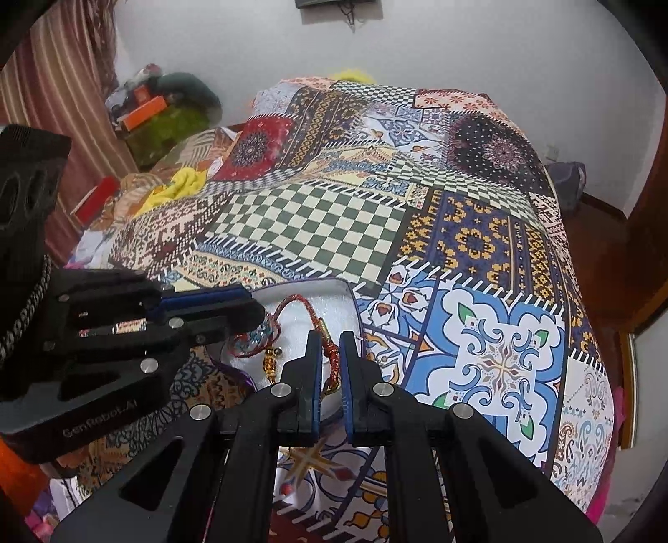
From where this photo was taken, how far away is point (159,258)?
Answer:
268 millimeters
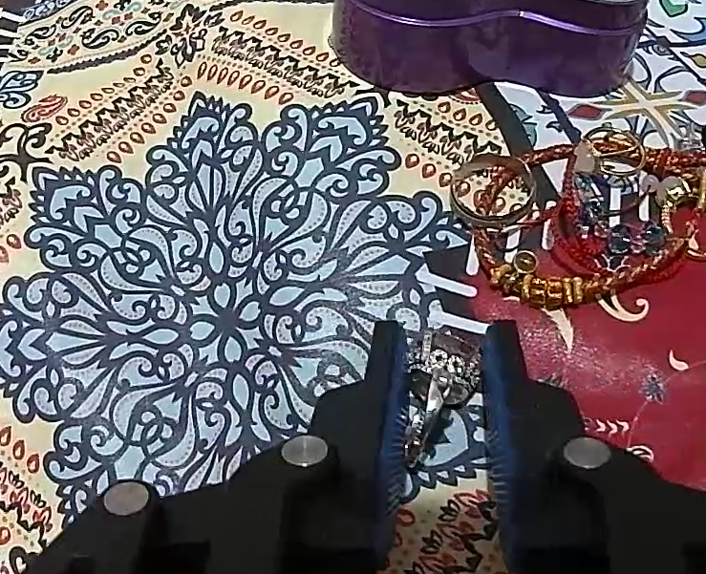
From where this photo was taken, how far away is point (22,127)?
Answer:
165 millimeters
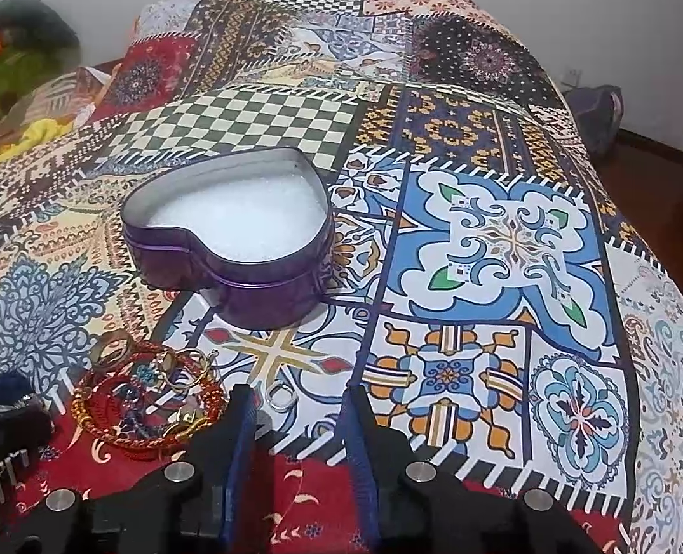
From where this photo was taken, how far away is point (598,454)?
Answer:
124 millimeters
